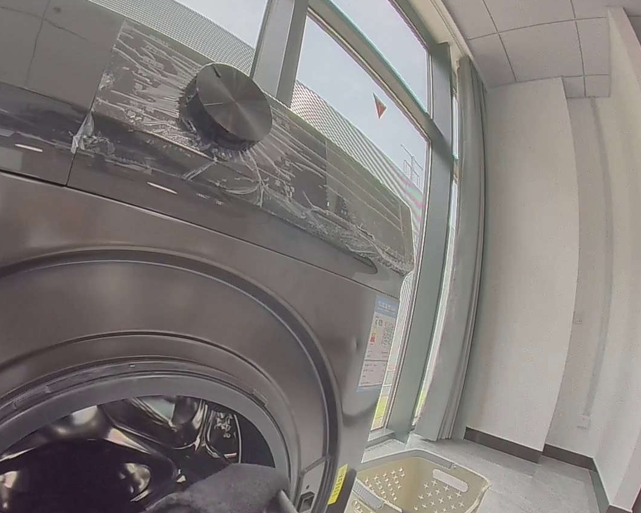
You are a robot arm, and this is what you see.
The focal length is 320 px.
(1) camera to the dark garment at (205, 499) distance pls
Tell me briefly.
Solution: The dark garment at (205, 499) sits about 5 cm away.
(2) How far back from the surface at (257, 407) is the surface at (397, 406) along the optical axis? Tell me briefly.
Solution: 161 cm behind.
(3) Which has the lower depth value, the surface at (418, 77) or the surface at (95, 478)? Tell me briefly.
Solution: I'd say the surface at (95, 478).
(4) Find the depth of the surface at (476, 323). Tell me briefly.
Solution: It's roughly 224 cm from the lens.
(5) closest to cam between the surface at (264, 439) and the surface at (388, 488)? Tell me briefly.
Solution: It's the surface at (264, 439).
